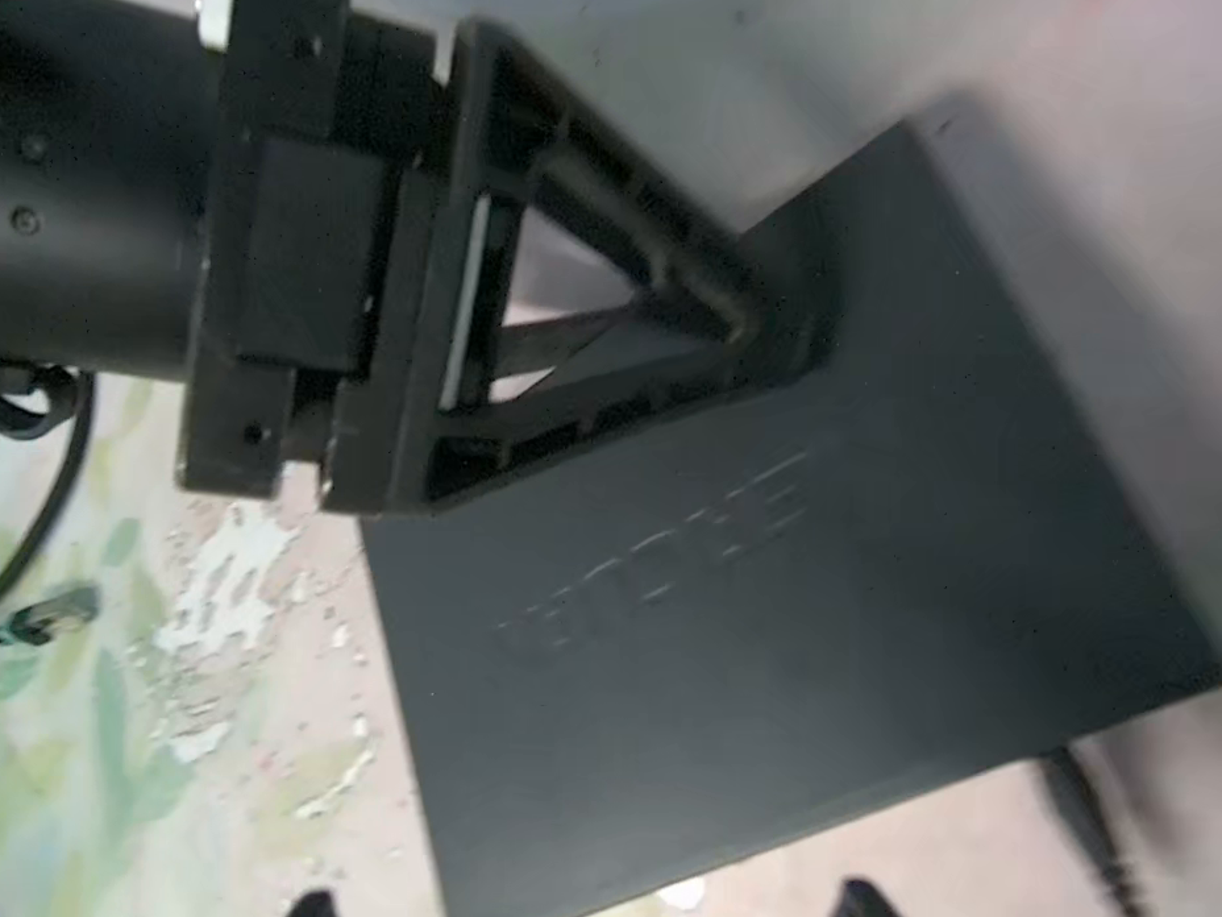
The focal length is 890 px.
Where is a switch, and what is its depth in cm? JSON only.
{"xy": [796, 581], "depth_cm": 16.4}
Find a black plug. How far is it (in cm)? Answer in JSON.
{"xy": [1096, 829], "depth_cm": 14.8}
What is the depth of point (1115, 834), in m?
0.151
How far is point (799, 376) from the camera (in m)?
0.169
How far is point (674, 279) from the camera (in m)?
0.156
